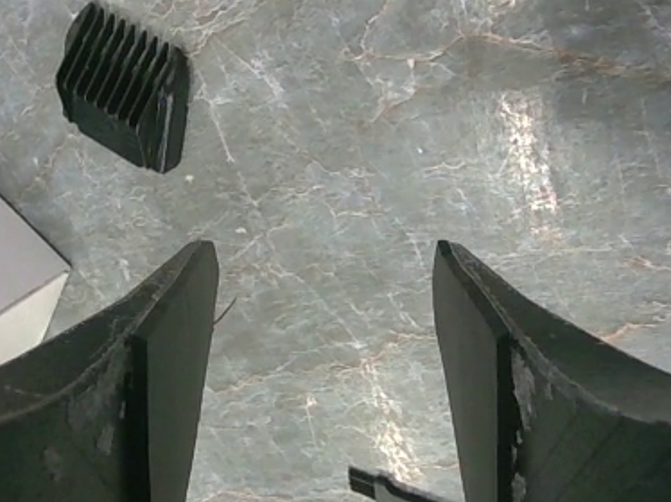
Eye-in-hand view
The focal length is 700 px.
To get the black comb guard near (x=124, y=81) centred in the shot as soon as possible, should the camera turn left or right?
left
To bring the black comb guard to the middle of the view, should the image content be dragged left or right?
right
